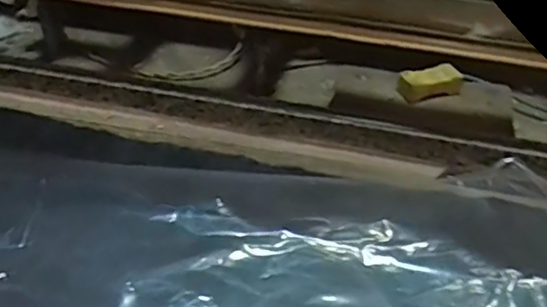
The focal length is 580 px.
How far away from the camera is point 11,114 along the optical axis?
47.6 centimetres

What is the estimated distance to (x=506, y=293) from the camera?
359 mm

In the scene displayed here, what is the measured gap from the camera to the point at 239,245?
15.11 inches

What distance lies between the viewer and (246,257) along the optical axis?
0.38 metres

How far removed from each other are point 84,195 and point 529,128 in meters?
0.35

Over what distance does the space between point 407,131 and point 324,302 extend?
0.519ft

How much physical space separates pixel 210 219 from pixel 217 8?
0.482ft

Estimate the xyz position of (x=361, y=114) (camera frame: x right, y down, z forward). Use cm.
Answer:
(7.1, -3.1, 46.7)

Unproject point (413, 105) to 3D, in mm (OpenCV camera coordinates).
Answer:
(115, -39, 477)

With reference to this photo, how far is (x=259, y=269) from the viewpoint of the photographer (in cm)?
36.9

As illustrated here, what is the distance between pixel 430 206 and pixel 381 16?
13.6 cm

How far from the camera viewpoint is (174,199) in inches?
15.69

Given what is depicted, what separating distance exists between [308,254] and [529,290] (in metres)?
0.14

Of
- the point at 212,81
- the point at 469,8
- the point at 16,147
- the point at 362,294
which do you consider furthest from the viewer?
the point at 212,81

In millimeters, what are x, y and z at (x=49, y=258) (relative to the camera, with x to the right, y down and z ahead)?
(-144, 68, 375)

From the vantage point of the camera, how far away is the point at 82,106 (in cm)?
49.4

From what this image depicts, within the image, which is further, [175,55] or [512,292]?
[175,55]

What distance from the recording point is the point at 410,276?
14.54 inches

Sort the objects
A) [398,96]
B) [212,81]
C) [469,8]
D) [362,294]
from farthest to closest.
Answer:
[212,81], [398,96], [469,8], [362,294]

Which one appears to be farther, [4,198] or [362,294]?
[4,198]

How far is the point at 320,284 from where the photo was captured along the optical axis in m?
0.36

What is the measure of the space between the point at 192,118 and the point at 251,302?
188 millimetres

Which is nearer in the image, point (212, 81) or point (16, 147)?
point (16, 147)
